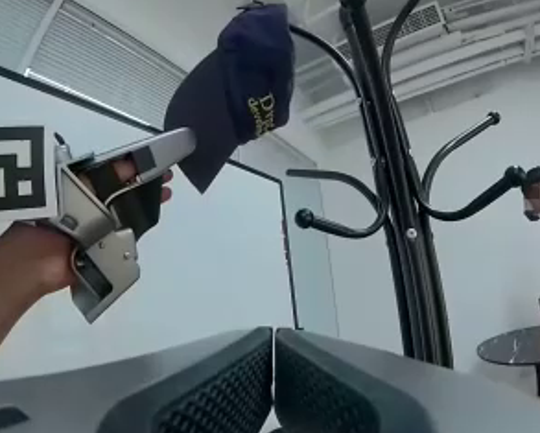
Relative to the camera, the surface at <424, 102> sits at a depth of 2198 millimetres.
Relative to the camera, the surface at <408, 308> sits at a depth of 285 millimetres.
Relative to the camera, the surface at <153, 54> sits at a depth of 1171 millimetres.
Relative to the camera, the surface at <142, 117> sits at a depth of 1097 millimetres.
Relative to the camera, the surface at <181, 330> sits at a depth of 618 millimetres.
